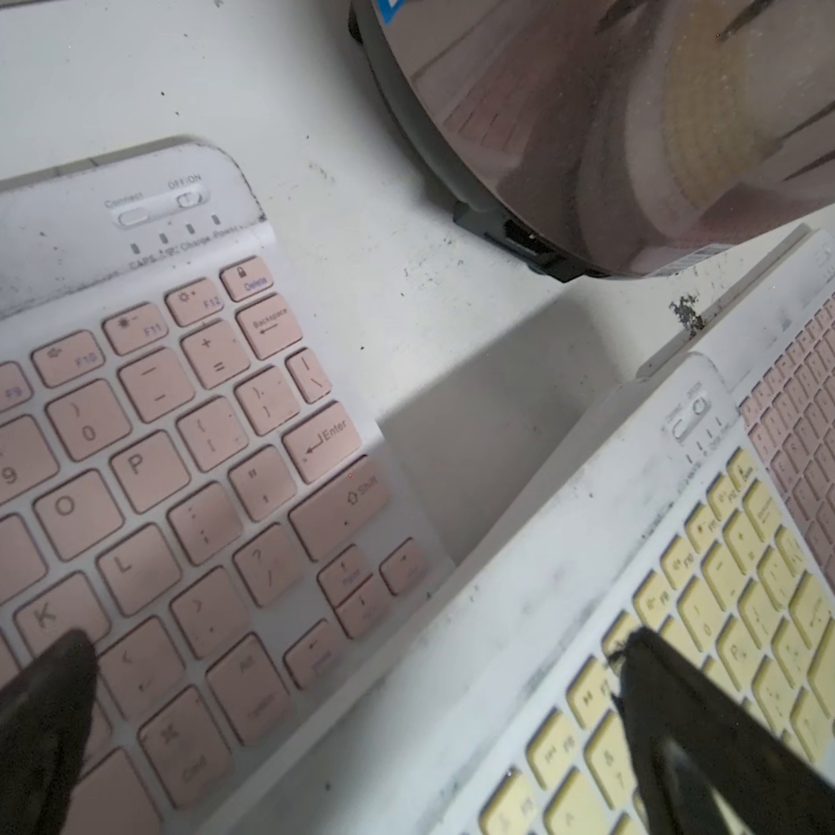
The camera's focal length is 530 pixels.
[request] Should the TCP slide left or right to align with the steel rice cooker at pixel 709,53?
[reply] Right.
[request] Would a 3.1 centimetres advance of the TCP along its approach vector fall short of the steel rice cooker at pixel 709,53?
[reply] Yes.
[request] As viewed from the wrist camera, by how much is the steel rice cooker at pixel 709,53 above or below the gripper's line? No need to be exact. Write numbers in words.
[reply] Up by nine centimetres.
